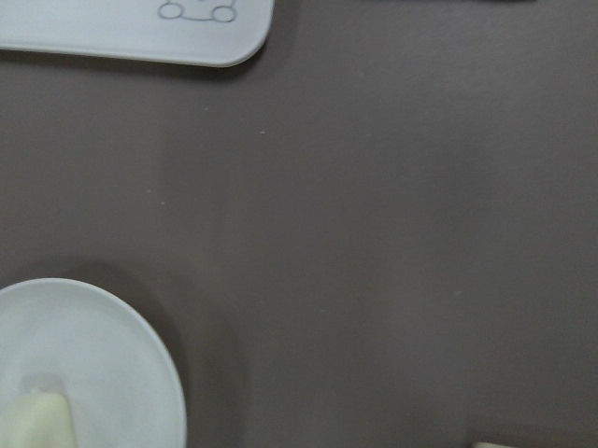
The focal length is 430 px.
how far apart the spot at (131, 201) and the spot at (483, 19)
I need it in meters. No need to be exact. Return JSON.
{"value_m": 0.27}
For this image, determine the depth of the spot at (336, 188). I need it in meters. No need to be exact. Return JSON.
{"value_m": 0.30}
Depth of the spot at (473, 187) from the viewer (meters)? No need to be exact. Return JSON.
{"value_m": 0.28}
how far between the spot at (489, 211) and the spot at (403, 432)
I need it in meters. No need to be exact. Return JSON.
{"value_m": 0.16}
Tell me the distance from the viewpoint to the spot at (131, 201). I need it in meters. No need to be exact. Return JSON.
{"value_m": 0.32}
